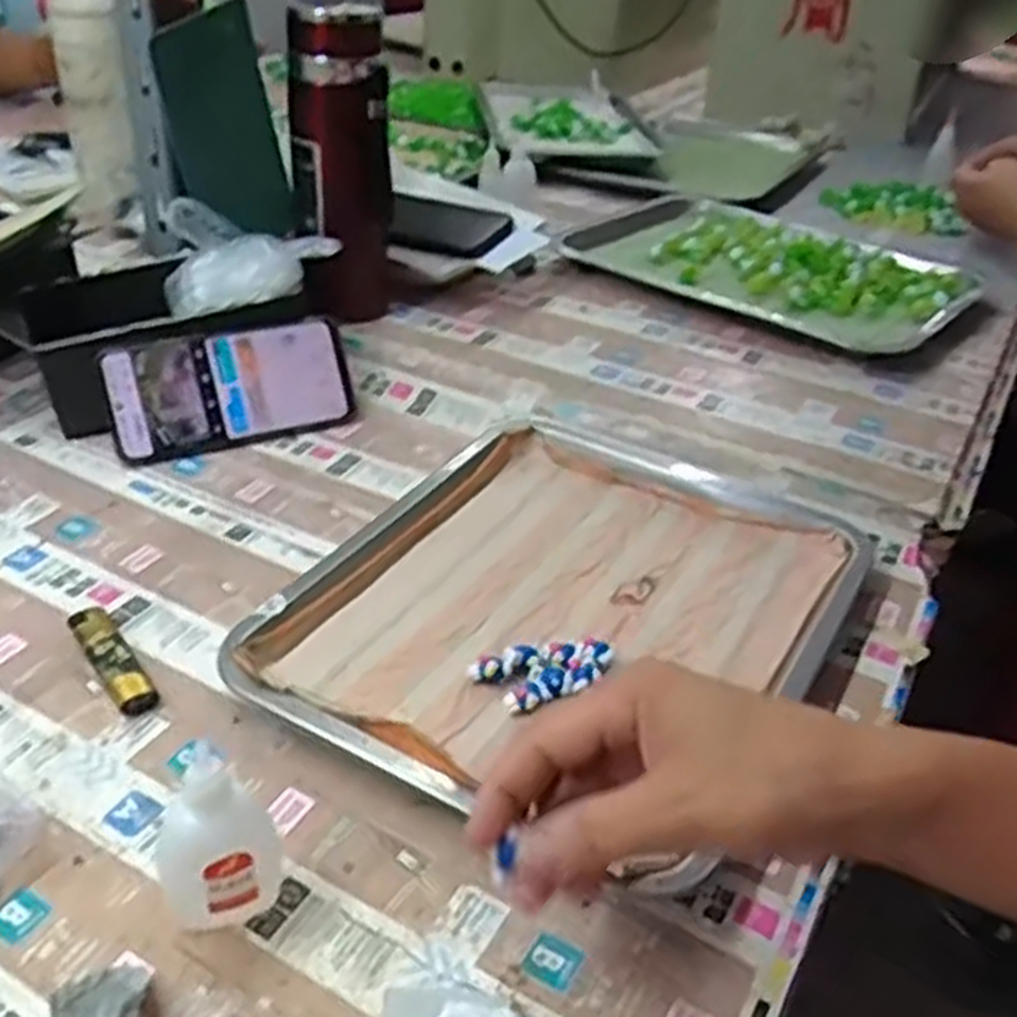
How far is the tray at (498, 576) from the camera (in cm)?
58.1
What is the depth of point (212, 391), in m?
0.704
